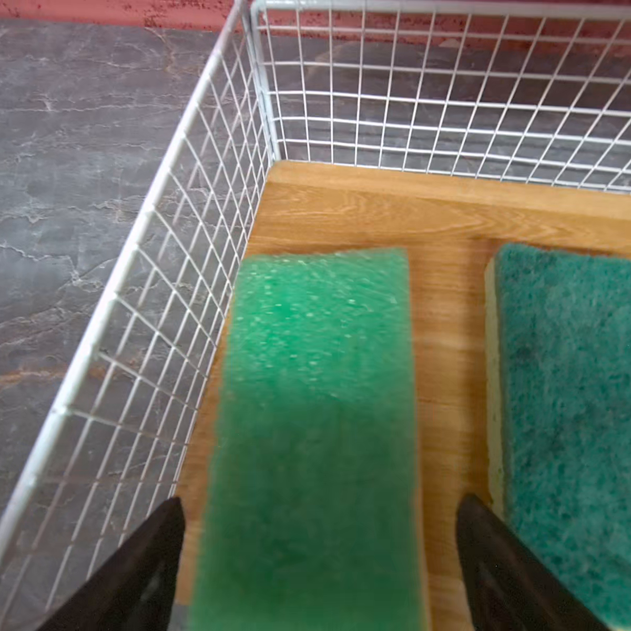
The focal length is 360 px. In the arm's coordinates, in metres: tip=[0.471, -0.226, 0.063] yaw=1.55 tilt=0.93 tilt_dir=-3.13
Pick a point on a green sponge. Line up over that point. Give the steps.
Green sponge: at (307, 559)
Going straight down, the gripper lands at: (318, 517)
Error right in the picture ≈ -0.003 m
Error up in the picture ≈ -0.011 m
Picture right, in the arm's axes = (cos(yaw), sin(yaw)) = (cos(1.55), sin(1.55)) = (0.021, 1.000)
Picture up, in the arm's axes = (-sin(yaw), cos(yaw)) = (-1.000, 0.021)
Move = error right · picture right + error up · picture up = -0.003 · (0.021, 1.000) + (-0.011) · (-1.000, 0.021) = (0.011, -0.003) m
New position = tip + move = (0.471, -0.226) + (0.011, -0.003) = (0.482, -0.229) m
Length of the move = √(0.011² + (-0.003)²) = 0.011 m
Already lined up (within 0.02 m)? 0.011 < 0.02, so yes
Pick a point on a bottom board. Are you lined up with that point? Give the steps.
Bottom board: at (328, 209)
Going straight down, the gripper lands at: (318, 517)
Error right in the picture ≈ 0.006 m
Error up in the picture ≈ 0.129 m
Picture right, in the arm's axes = (cos(yaw), sin(yaw)) = (cos(1.55), sin(1.55)) = (0.021, 1.000)
Picture up, in the arm's axes = (-sin(yaw), cos(yaw)) = (-1.000, 0.021)
Move = error right · picture right + error up · picture up = 0.006 · (0.021, 1.000) + 0.129 · (-1.000, 0.021) = (-0.129, 0.009) m
New position = tip + move = (0.471, -0.226) + (-0.129, 0.009) = (0.342, -0.217) m
Length of the move = √((-0.129)² + 0.009²) = 0.129 m
Lined up (within 0.02 m)? 0.129 ≥ 0.02, so no
